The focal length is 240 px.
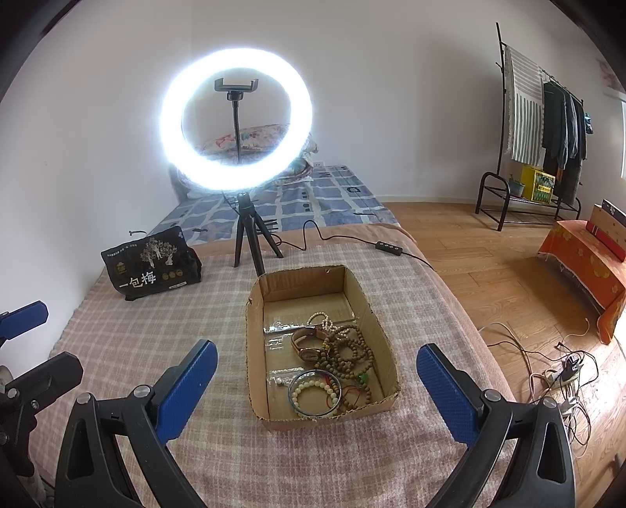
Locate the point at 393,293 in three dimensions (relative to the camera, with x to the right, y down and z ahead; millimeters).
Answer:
(152, 43, 451)

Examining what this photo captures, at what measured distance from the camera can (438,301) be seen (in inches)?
16.65

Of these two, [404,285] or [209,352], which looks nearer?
[209,352]

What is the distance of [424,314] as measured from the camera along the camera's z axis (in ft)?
1.319

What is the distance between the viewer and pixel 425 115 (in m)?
1.397

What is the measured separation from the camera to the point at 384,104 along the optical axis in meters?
1.364

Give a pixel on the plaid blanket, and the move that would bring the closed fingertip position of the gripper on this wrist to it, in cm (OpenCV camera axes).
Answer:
(156,332), offset (-31.8, 8.6, 26.6)

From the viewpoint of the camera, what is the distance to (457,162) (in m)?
1.613

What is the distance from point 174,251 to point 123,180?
1.908 feet

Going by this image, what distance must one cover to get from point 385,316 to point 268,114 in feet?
5.026

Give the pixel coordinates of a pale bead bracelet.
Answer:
[314,393]

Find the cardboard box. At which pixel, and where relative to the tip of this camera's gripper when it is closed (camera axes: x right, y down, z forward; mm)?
(385, 343), offset (91, 57, 164)

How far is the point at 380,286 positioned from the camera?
0.476 m

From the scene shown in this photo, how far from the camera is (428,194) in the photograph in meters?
1.796

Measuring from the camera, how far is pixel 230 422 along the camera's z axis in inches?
10.36

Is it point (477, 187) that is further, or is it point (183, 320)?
point (477, 187)

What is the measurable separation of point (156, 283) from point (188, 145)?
0.328 m

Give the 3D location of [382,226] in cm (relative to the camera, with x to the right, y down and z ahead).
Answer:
(20.9, -13.9, 71.2)

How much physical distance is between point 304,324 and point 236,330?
12.4 centimetres

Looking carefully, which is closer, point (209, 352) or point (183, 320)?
point (209, 352)
